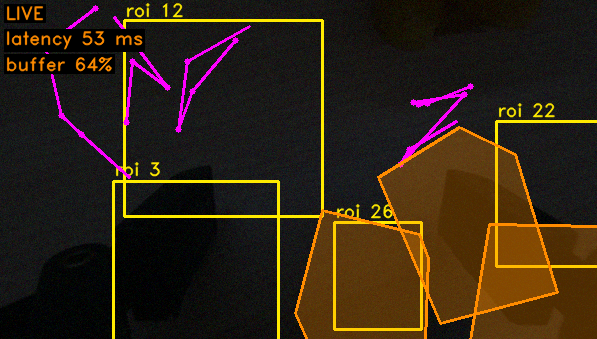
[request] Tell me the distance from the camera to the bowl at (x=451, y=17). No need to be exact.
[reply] 6 inches
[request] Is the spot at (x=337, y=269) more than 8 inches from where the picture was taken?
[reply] No
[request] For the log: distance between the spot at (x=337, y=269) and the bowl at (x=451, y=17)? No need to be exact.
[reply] 6 inches
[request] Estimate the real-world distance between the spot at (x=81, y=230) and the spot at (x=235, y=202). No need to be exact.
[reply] 2 inches
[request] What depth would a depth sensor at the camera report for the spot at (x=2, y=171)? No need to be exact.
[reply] 4 inches
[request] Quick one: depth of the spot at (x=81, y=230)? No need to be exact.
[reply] 4 inches
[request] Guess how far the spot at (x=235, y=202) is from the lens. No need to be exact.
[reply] 4 inches
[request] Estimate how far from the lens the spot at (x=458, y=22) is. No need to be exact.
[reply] 6 inches
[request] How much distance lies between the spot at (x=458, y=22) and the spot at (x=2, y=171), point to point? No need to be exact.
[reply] 8 inches
